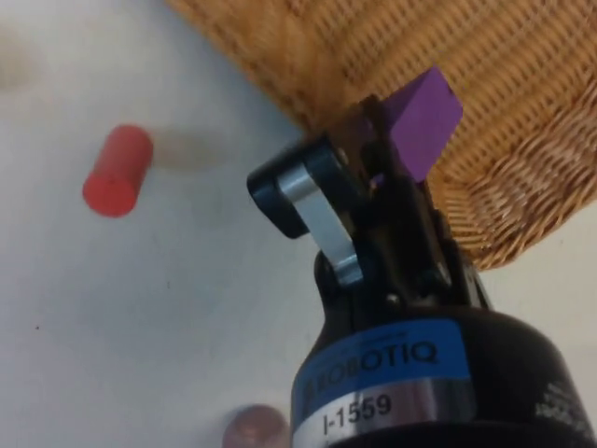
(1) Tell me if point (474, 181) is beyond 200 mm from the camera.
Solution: Yes
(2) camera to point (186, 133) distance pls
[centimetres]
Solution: 36.2 cm
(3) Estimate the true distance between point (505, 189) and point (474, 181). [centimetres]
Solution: 2.1 cm
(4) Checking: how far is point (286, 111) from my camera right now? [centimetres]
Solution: 28.2 cm
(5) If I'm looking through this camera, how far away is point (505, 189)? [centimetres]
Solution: 36.2 cm
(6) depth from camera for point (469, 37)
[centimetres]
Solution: 32.0 cm
